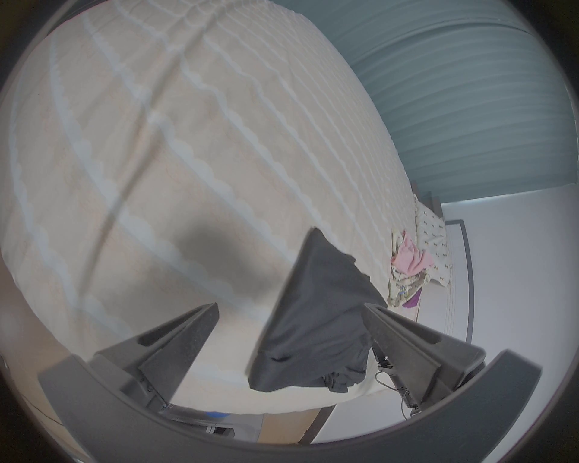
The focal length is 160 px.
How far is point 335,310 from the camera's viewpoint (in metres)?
0.22

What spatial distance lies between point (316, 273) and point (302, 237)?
2.00 inches

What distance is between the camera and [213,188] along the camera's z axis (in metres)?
0.14

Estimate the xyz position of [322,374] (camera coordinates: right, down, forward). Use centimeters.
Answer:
(5.5, 23.4, 19.6)

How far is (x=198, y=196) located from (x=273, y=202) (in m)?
0.09

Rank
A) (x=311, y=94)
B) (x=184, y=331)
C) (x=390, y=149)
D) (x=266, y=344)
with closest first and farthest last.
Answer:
1. (x=184, y=331)
2. (x=266, y=344)
3. (x=311, y=94)
4. (x=390, y=149)

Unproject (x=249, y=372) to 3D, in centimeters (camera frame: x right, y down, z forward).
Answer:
(-4.4, 15.6, 13.4)

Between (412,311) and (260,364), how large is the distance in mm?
1160

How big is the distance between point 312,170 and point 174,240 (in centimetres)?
21.5

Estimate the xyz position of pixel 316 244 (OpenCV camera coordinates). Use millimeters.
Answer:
(36, 16, 207)

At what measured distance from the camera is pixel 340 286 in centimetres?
23.1

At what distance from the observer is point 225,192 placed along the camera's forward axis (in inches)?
5.83

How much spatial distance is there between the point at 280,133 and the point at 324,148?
0.11 m

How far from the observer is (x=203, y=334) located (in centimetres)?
6.9

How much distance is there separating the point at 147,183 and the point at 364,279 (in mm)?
352

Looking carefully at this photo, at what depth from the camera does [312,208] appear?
0.760 feet

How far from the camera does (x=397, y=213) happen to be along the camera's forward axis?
0.60m

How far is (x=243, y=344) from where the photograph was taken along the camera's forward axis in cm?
13.9

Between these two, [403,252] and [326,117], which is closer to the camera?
[326,117]

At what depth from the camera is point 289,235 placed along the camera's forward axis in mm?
198

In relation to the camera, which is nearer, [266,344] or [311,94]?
[266,344]

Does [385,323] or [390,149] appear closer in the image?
[385,323]

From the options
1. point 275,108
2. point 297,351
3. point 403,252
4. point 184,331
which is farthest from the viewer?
point 403,252
